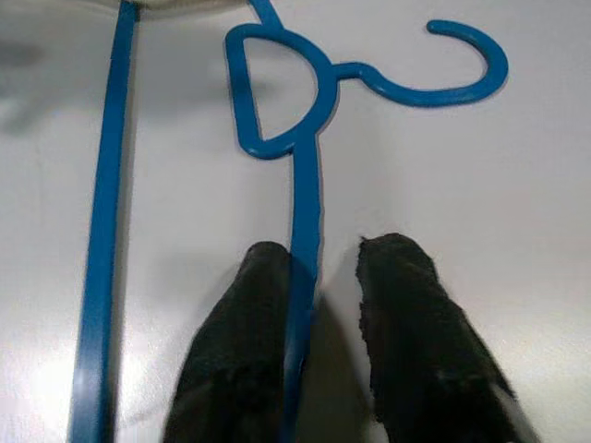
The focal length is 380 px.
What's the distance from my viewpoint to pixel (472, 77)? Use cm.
14.3 cm
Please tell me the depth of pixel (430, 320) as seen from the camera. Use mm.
67 mm
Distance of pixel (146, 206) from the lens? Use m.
0.117 m
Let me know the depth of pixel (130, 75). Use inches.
5.9 in
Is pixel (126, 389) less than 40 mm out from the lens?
No
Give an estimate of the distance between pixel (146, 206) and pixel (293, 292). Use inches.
2.2 in
